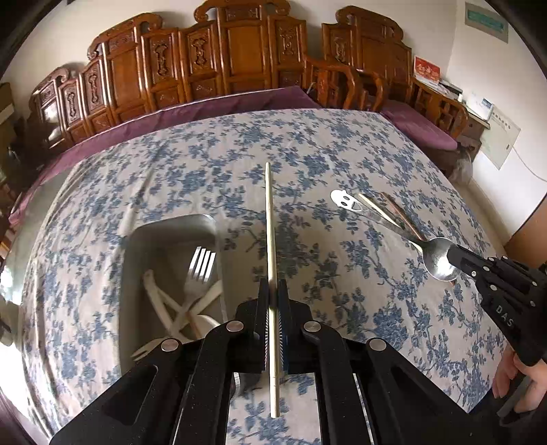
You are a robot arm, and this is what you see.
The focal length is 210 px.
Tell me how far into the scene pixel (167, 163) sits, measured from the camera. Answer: 39.3 cm
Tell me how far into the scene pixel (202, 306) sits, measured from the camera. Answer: 22.0 cm
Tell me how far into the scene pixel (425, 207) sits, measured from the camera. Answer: 32.4 cm
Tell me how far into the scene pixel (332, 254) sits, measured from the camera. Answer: 27.1 cm
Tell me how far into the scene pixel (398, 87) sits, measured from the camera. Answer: 100.2 cm
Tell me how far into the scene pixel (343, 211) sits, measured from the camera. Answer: 31.3 cm
